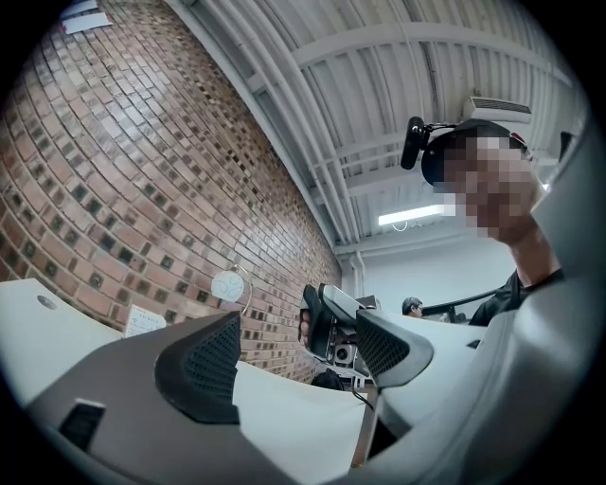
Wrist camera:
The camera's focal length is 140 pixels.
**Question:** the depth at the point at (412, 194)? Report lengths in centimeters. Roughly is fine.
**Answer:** Approx. 205 centimeters.

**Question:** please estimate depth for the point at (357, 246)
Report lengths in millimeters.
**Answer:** Approx. 2827 millimeters.

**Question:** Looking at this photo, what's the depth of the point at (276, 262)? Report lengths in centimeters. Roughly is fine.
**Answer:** Approx. 106 centimeters.

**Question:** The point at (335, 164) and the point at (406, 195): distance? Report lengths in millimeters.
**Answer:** Approx. 1571 millimeters.

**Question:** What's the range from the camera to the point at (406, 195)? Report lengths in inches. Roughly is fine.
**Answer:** Approx. 83 inches.

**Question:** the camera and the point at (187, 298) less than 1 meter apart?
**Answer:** Yes.

